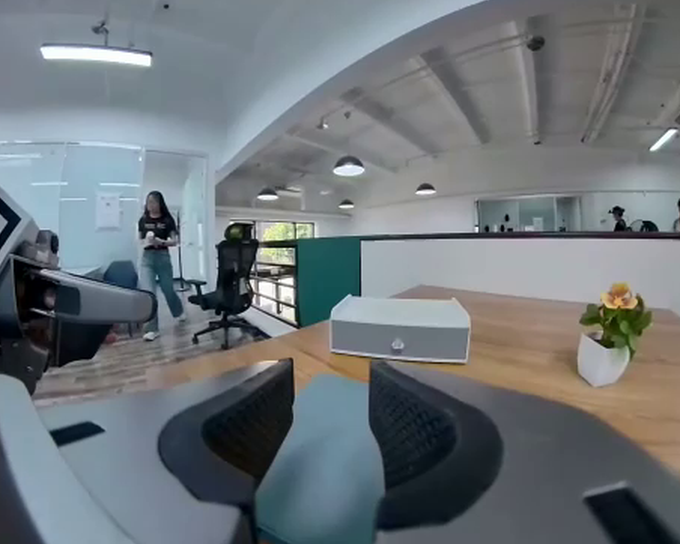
Q: What is the depth value of point [224, 51]?
A: 1.90 metres.
Q: is point [339, 215] closer than 4 metres to the camera
A: Nope.
Q: How far is point [440, 86] from me, looking through this camera?
A: 2.85 metres.
Q: How far off is point [440, 86] from point [224, 51]?
A: 3.24 metres.
Q: Does point [360, 423] appear deeper in the image than point [420, 110]?
A: Nope.
